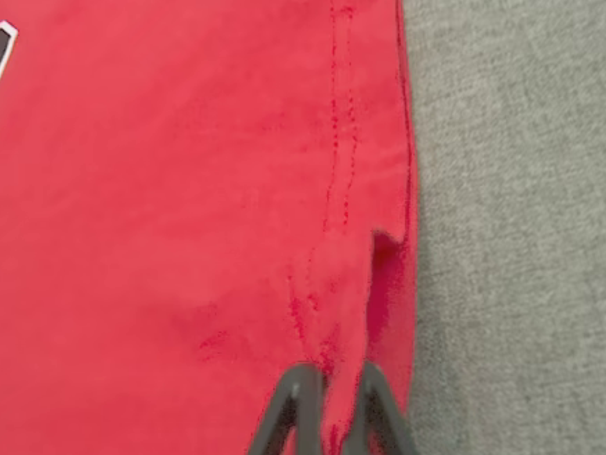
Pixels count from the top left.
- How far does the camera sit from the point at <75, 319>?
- 17 centimetres
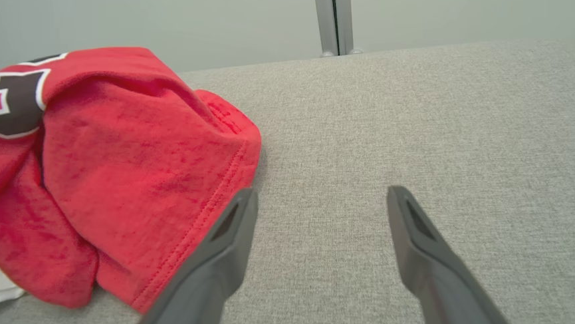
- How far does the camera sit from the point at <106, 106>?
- 19 centimetres
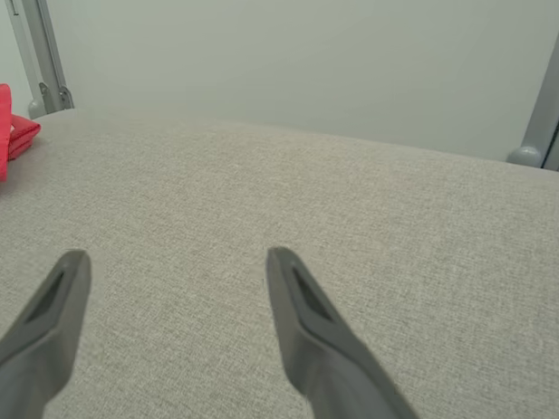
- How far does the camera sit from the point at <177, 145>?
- 44 centimetres
